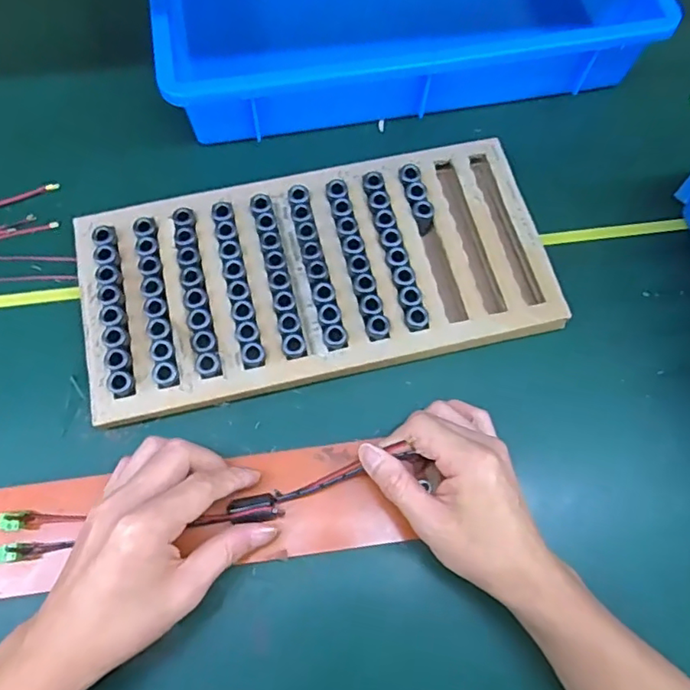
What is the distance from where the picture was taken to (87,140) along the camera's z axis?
51.5 centimetres

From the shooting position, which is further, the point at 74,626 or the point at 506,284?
the point at 506,284

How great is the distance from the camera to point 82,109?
20.71 inches

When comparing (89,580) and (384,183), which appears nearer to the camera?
(89,580)

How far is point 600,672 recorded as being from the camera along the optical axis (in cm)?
32.0

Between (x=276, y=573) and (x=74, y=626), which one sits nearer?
(x=74, y=626)

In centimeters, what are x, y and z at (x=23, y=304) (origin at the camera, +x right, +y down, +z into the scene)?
(-25.9, -3.3, 45.1)

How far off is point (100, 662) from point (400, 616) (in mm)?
185

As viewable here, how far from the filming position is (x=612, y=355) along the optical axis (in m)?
0.441

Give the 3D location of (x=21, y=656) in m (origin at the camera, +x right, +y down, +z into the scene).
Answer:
(-0.176, 0.170, 0.305)

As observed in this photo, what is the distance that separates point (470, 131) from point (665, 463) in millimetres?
327

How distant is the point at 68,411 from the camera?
1.372 feet

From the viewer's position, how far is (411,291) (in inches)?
16.68

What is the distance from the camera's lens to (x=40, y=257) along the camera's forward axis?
0.469 meters

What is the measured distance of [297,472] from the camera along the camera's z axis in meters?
0.394

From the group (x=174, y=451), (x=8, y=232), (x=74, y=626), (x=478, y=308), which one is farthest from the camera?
(x=8, y=232)

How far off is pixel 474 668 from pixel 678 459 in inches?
8.43

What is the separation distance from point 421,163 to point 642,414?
10.55 inches

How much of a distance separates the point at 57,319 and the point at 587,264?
17.05 inches

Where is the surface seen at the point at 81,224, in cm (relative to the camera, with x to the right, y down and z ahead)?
(-21.1, -9.6, 44.8)

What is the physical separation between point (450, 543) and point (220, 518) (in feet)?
0.493

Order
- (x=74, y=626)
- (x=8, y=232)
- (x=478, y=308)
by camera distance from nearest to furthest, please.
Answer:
(x=74, y=626) → (x=478, y=308) → (x=8, y=232)

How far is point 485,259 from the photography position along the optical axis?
1.480 feet
